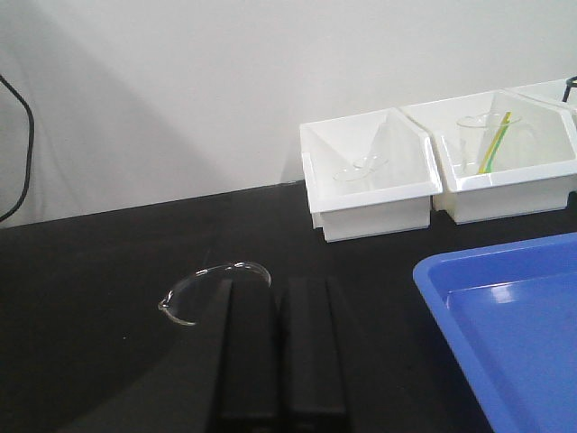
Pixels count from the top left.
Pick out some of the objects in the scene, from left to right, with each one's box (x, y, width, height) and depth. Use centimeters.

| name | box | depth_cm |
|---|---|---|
| white plastic bin | [300, 108, 142, 134] | 51.6 |
| white plastic bin | [401, 90, 176, 134] | 51.4 |
| blue plastic tray | [414, 234, 163, 199] | 38.2 |
| clear plastic cup | [457, 112, 79, 64] | 57.3 |
| yellow green straw | [478, 112, 33, 62] | 60.0 |
| white plastic bin | [509, 78, 68, 47] | 68.0 |

